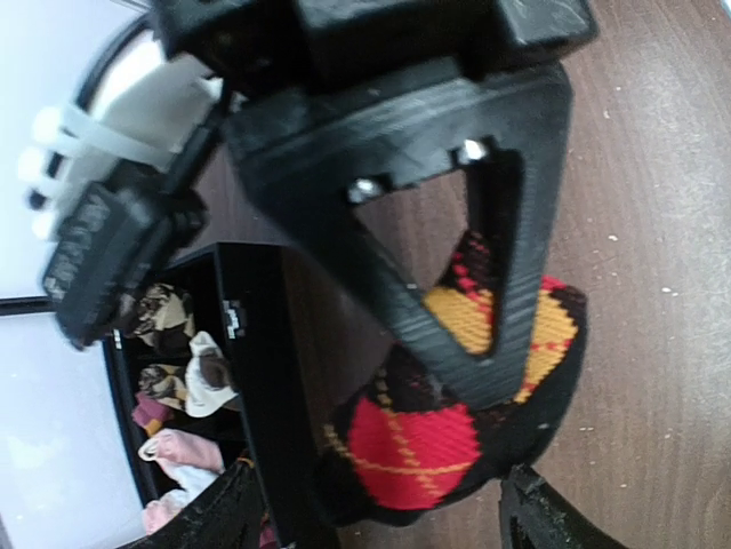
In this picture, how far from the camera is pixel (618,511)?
21.5 centimeters

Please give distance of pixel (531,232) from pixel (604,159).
20.0 centimeters

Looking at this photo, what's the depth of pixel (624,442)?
21.7 centimeters

